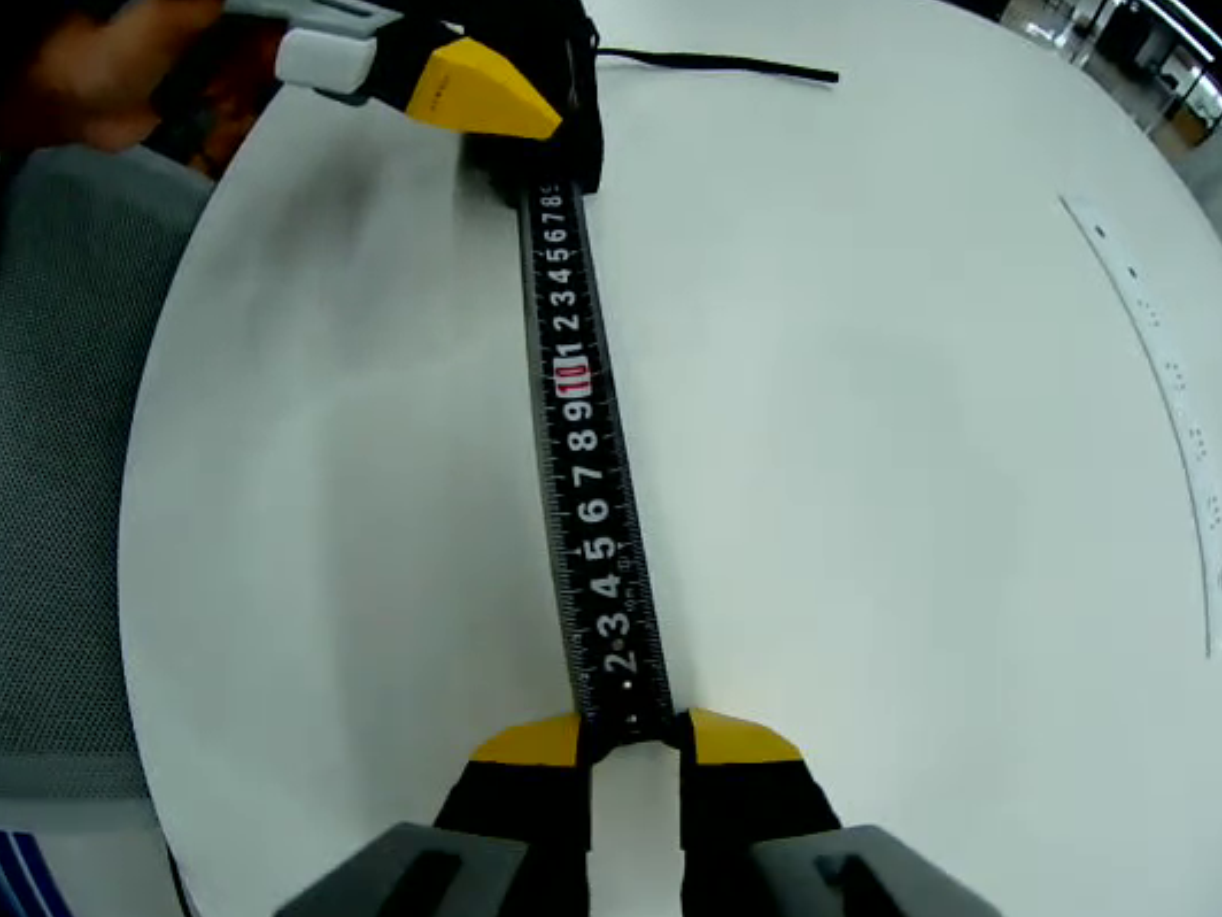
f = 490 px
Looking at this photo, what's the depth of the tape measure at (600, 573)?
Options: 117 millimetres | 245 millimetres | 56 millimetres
117 millimetres
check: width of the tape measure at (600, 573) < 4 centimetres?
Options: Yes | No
Yes
